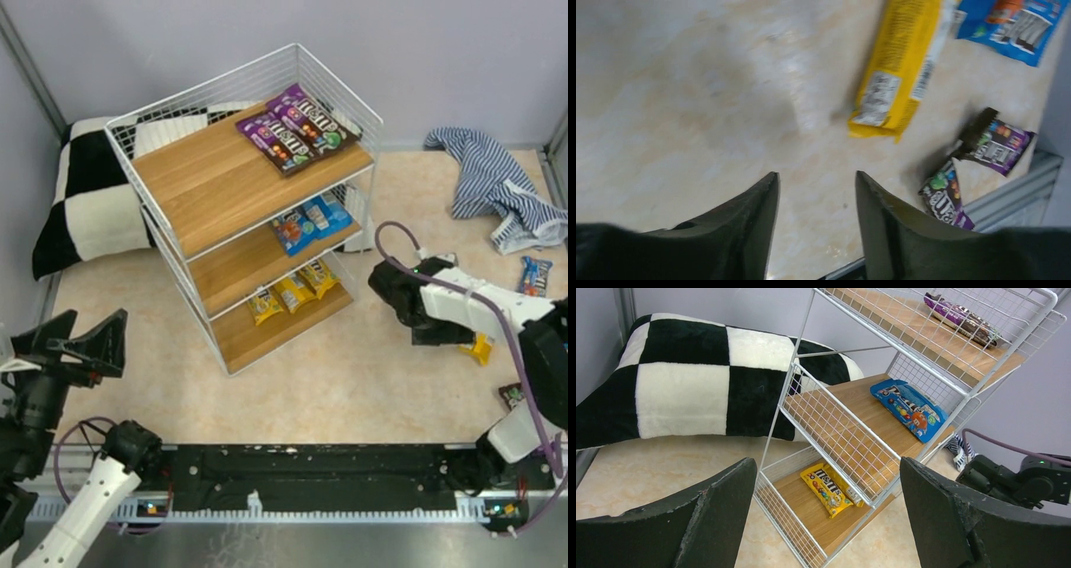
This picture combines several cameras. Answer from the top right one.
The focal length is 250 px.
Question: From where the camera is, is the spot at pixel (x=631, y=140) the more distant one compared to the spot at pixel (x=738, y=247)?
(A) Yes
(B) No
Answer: A

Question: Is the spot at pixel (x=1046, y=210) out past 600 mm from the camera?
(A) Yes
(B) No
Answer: B

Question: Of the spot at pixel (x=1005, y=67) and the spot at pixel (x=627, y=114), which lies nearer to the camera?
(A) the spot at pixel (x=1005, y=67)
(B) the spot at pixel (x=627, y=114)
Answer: B

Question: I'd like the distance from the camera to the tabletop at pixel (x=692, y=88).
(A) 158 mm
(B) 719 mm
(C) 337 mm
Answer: A

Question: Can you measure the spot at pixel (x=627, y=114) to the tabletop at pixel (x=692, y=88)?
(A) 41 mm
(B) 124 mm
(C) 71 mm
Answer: A

